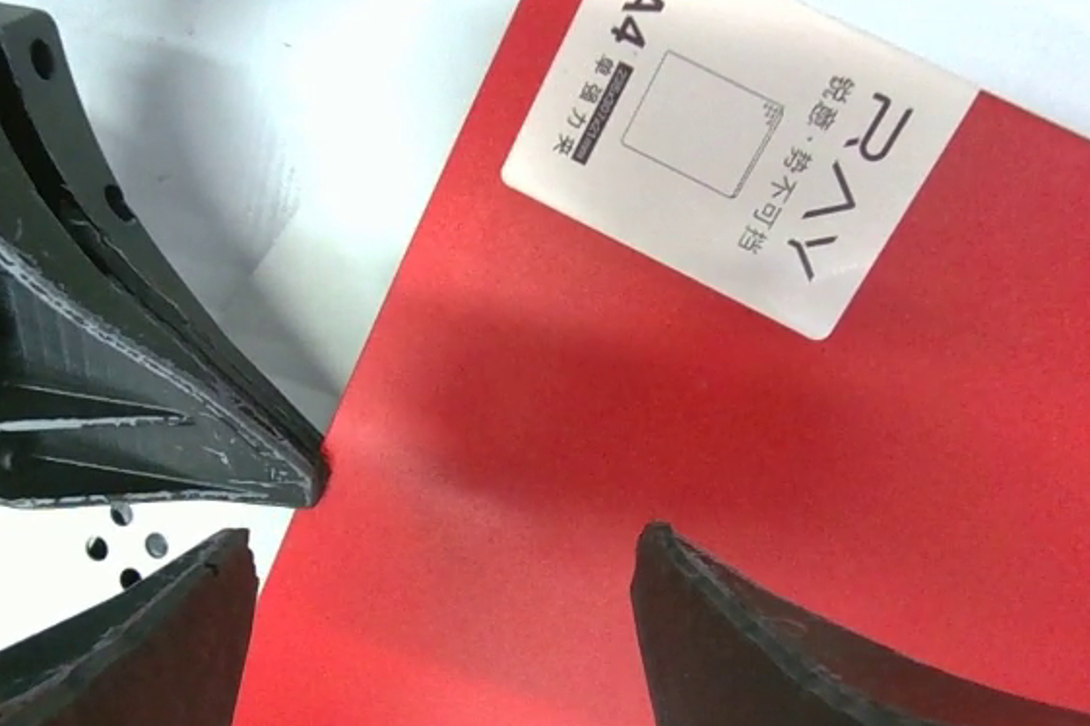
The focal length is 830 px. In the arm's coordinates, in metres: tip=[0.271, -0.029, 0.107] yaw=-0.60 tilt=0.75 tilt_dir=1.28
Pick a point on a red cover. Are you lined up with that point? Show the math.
Red cover: pixel (976, 470)
Going straight down, the gripper lands at: (507, 468)
Offset right in the image ≈ 0.107 m
Offset up in the image ≈ 0.003 m
Image right, in the arm's axes = (cos(yaw), sin(yaw)) = (cos(-0.60), sin(-0.60)) = (0.825, -0.565)
Image up, in the arm's axes = (-sin(yaw), cos(yaw)) = (0.565, 0.825)
Move = offset right · image right + offset up · image up = 0.107 · (0.825, -0.565) + 0.003 · (0.565, 0.825) = (0.090, -0.058) m
Target = tip + move = (0.271, -0.029) + (0.090, -0.058) = (0.361, -0.087) m
Distance to move = √(0.090² + (-0.058)²) = 0.107 m
Lined up (within 0.02 m)? 0.107 ≥ 0.02, so no
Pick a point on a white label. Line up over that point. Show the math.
White label: pixel (736, 134)
Going straight down, the gripper lands at: (507, 468)
Offset right in the image ≈ 0.051 m
Offset up in the image ≈ 0.079 m
Image right, in the arm's axes = (cos(yaw), sin(yaw)) = (cos(-0.60), sin(-0.60)) = (0.825, -0.565)
Image up, in the arm's axes = (-sin(yaw), cos(yaw)) = (0.565, 0.825)
Move = offset right · image right + offset up · image up = 0.051 · (0.825, -0.565) + 0.079 · (0.565, 0.825) = (0.087, 0.036) m
Target = tip + move = (0.271, -0.029) + (0.087, 0.036) = (0.358, 0.007) m
Distance to move = √(0.087² + 0.036²) = 0.094 m
Lined up before the move (within 0.02 m)? 0.094 ≥ 0.02, so no
